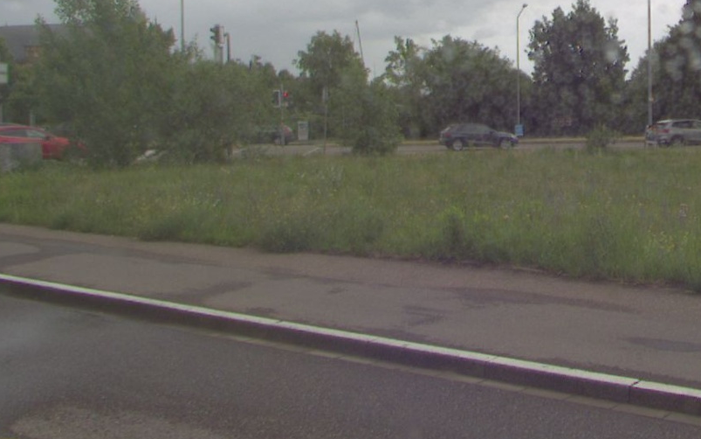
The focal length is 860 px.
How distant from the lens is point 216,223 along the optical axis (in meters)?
11.5

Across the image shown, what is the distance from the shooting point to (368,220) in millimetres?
9711

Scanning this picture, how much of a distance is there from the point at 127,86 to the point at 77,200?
1211cm

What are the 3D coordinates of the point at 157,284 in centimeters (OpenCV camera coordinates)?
(-170, 55, 857)

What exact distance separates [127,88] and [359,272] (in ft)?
59.7

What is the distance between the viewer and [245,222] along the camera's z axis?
1157 cm

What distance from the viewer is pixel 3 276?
9.56m

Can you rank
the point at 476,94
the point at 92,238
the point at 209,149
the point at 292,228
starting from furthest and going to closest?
the point at 476,94
the point at 209,149
the point at 92,238
the point at 292,228

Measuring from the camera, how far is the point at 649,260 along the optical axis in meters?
7.57

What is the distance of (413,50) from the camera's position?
224 ft

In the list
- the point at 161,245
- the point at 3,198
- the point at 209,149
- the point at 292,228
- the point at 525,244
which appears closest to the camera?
the point at 525,244

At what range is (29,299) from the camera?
878 cm

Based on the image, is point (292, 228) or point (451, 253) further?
point (292, 228)

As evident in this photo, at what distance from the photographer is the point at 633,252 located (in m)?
7.67

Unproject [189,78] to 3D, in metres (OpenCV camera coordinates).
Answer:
(-4.53, -3.97, 26.29)

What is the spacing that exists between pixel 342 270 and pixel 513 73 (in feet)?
218

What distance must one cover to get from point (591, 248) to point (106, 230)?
7.12m

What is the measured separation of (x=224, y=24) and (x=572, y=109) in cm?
3815

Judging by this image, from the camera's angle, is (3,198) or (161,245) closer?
(161,245)

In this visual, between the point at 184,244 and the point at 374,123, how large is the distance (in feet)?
71.0

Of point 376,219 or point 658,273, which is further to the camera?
point 376,219

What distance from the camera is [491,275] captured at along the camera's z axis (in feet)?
26.3

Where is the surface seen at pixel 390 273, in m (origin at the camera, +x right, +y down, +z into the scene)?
(0.40, 0.49, 8.29)
